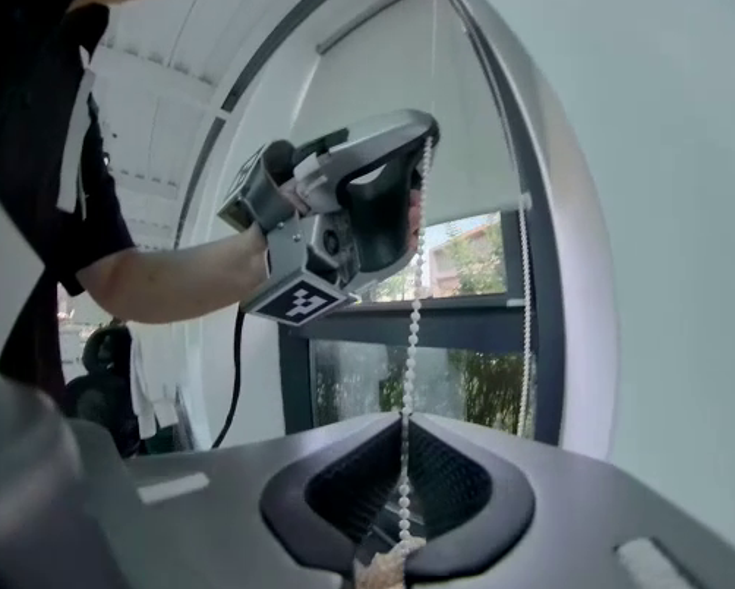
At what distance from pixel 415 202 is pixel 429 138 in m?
0.050

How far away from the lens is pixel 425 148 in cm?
14.1

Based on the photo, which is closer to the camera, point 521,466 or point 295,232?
point 521,466

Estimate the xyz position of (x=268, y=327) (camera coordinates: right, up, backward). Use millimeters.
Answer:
(-346, -110, -754)

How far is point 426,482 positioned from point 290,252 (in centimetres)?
14.6

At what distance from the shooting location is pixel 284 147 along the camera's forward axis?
0.162m

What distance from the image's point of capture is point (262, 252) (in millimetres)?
175

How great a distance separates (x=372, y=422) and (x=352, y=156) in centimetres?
16.3

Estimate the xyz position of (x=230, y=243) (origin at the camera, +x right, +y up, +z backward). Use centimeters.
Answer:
(-12.1, 4.5, -18.5)

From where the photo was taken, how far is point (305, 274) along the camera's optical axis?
13.4 centimetres

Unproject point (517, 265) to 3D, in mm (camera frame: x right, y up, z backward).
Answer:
(232, 49, -296)

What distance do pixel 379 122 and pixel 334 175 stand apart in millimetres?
49

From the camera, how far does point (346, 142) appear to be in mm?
141

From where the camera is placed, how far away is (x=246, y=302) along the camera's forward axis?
0.492ft

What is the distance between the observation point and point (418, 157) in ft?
0.501

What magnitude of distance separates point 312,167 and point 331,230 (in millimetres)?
49

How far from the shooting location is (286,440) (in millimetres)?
71

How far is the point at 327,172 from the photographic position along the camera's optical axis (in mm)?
149

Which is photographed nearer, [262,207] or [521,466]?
[521,466]

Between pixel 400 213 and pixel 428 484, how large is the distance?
0.577 feet
